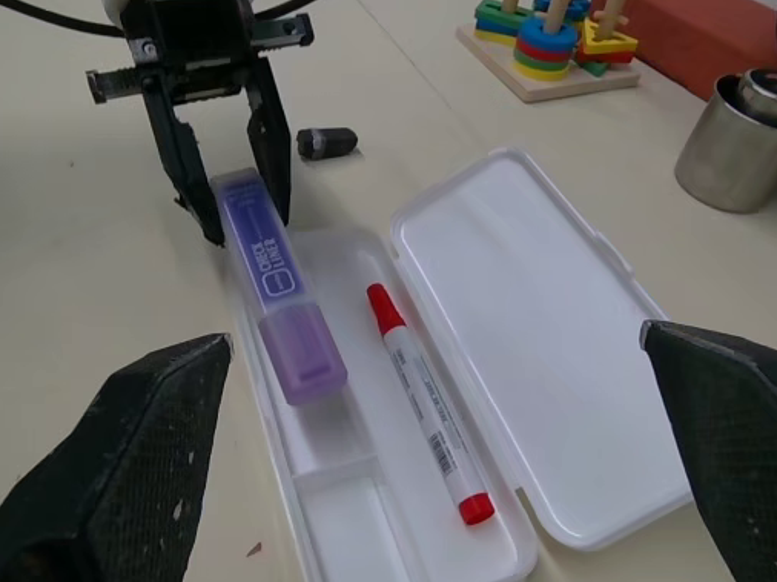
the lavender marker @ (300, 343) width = 27mm
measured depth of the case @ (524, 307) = 295mm
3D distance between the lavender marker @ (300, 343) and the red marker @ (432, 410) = 71mm
